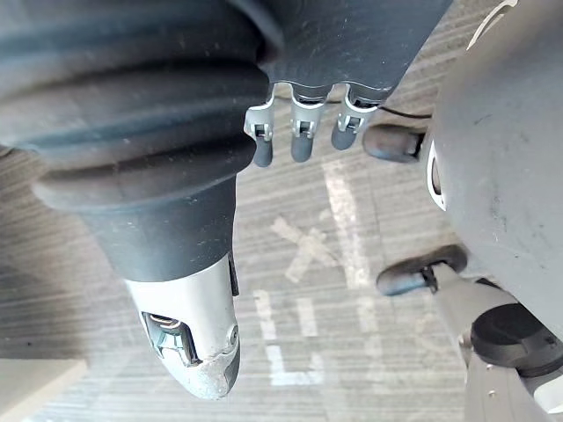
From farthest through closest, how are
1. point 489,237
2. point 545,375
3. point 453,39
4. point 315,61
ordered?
point 453,39, point 545,375, point 489,237, point 315,61

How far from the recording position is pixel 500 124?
0.13m

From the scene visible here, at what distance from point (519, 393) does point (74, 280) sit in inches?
47.21

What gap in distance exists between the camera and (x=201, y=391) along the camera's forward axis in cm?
10.6

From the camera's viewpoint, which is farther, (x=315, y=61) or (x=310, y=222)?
(x=310, y=222)

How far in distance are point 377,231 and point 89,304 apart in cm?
102.0

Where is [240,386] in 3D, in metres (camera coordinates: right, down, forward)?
(-0.107, 0.525, 0.851)

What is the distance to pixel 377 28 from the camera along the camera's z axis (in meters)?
0.07

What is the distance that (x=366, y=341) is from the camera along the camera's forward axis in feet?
2.28

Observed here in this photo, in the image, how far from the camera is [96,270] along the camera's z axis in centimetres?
92.4

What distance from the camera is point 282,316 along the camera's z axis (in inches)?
29.50

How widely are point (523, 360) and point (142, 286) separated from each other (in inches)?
13.38

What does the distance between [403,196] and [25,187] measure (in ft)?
3.97

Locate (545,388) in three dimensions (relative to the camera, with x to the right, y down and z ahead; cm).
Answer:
(23.7, 14.6, 22.5)

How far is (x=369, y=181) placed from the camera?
60.6 cm

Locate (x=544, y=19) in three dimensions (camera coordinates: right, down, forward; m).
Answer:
(0.109, -0.081, 0.102)

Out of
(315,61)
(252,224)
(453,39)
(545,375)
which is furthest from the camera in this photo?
(252,224)

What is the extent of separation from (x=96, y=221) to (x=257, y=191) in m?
0.64

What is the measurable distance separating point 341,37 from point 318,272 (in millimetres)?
645

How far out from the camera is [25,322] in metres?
1.12

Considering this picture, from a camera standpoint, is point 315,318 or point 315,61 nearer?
point 315,61

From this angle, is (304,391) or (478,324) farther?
(304,391)

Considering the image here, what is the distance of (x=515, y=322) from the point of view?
0.889ft
